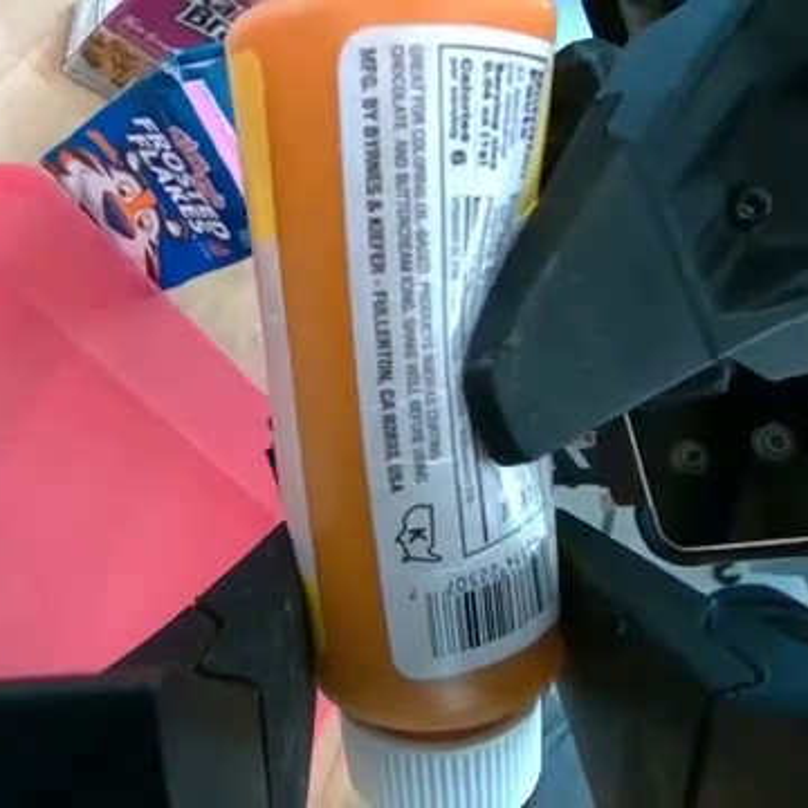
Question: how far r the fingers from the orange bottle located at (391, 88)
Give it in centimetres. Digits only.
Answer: 6.7

